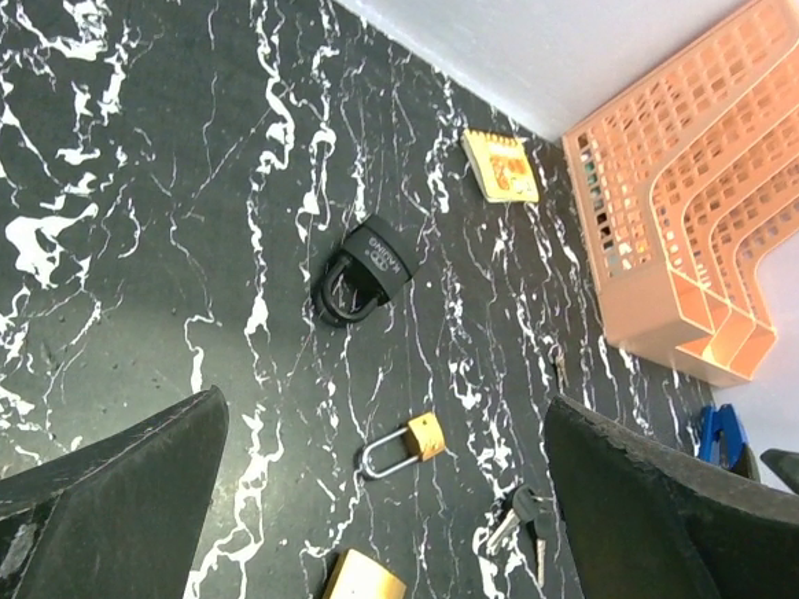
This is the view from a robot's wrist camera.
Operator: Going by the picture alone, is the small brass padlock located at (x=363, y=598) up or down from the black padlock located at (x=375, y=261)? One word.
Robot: down
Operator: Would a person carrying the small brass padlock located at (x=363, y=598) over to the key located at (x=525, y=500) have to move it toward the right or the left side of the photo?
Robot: right
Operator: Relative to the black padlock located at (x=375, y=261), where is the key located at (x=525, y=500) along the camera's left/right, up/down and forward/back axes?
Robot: right: 0.118 m / down: 0.185 m / forward: 0.034 m
